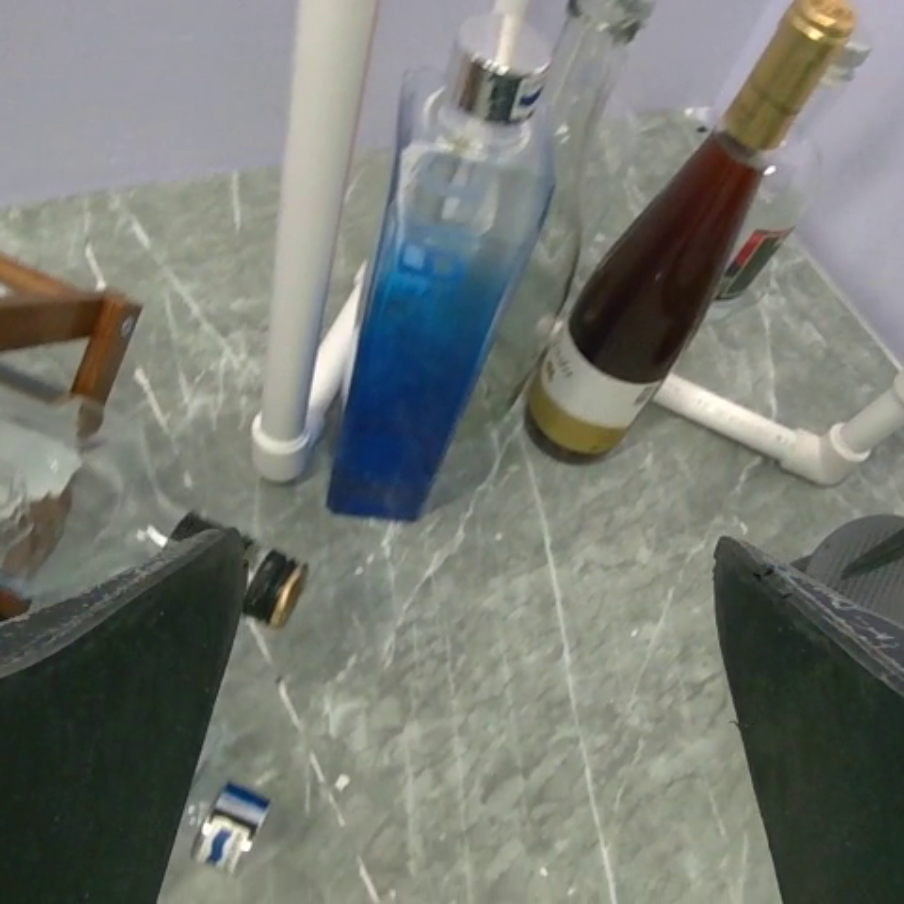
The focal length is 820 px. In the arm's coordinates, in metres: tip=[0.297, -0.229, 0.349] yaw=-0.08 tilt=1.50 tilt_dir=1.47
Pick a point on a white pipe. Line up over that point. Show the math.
White pipe: pixel (332, 64)
Going straight down, the gripper lands at: (306, 850)
Gap right in the image ≈ -0.048 m (measured in the arm's xy plane; from this camera angle, the point appears right of the landing spot)
Gap up in the image ≈ 0.187 m
Image right, in the arm's axes = (cos(yaw), sin(yaw)) = (cos(-0.08), sin(-0.08)) = (0.997, -0.080)
Image up, in the arm's axes = (-sin(yaw), cos(yaw)) = (0.080, 0.997)
Move = gap right × image right + gap up × image up = -0.048 × (0.997, -0.080) + 0.187 × (0.080, 0.997) = (-0.033, 0.190) m
Goal = tip + move = (0.297, -0.229) + (-0.033, 0.190) = (0.264, -0.039) m
Length of the move = √((-0.033)² + 0.190²) = 0.193 m
Lined up before moving (within 0.02 m)? 0.193 ≥ 0.02, so no
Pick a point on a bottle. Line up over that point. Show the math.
Bottle: pixel (643, 302)
Going straight down, the gripper lands at: (306, 850)
Gap right in the image ≈ 0.130 m
Gap up in the image ≈ 0.259 m
Image right, in the arm's axes = (cos(yaw), sin(yaw)) = (cos(-0.08), sin(-0.08)) = (0.997, -0.080)
Image up, in the arm's axes = (-sin(yaw), cos(yaw)) = (0.080, 0.997)
Move = gap right × image right + gap up × image up = 0.130 × (0.997, -0.080) + 0.259 × (0.080, 0.997) = (0.150, 0.248) m
Goal = tip + move = (0.297, -0.229) + (0.150, 0.248) = (0.447, 0.019) m
Length of the move = √(0.150² + 0.248²) = 0.290 m
Lined up before moving (within 0.02 m)? 0.290 ≥ 0.02, so no
